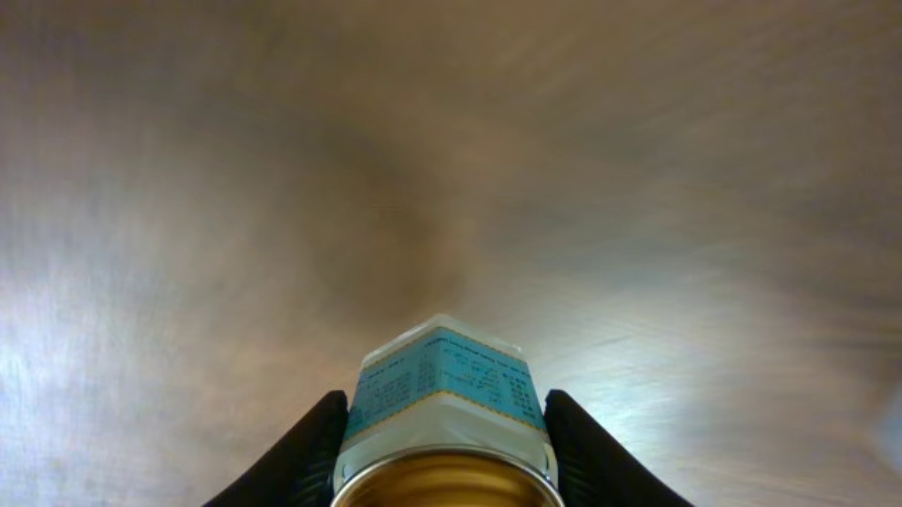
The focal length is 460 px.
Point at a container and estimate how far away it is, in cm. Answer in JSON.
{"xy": [446, 435], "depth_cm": 7.2}
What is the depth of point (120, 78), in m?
0.110
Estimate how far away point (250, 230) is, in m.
0.124
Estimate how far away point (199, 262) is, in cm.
12.5
